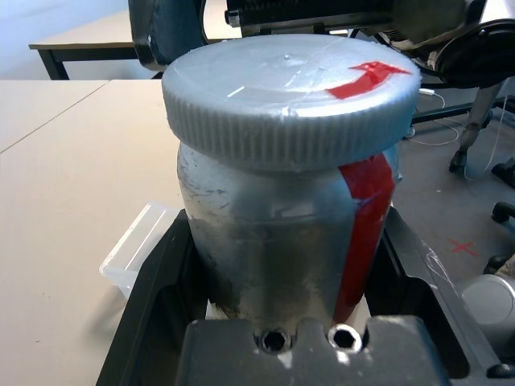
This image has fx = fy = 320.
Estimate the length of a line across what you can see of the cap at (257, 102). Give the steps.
Real size ~ 5.6 cm
Opposite edges: (165, 102), (415, 102)
Apparent size = 415 - 165 = 250 px
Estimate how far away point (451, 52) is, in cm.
25.5
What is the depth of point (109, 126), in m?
0.562
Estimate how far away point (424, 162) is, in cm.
158.6
